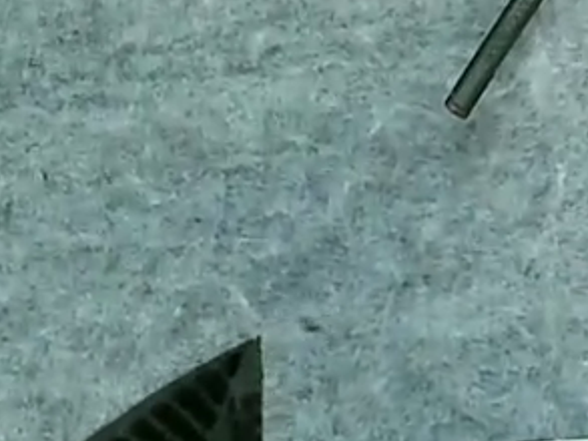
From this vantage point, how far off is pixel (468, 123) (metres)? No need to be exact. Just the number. 0.18
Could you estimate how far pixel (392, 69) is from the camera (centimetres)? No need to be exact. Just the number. 18
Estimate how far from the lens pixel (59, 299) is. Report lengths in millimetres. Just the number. 185
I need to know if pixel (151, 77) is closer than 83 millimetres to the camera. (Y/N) N
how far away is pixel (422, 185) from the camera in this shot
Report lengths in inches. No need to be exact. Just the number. 7
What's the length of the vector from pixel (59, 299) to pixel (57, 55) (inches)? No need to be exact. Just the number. 2
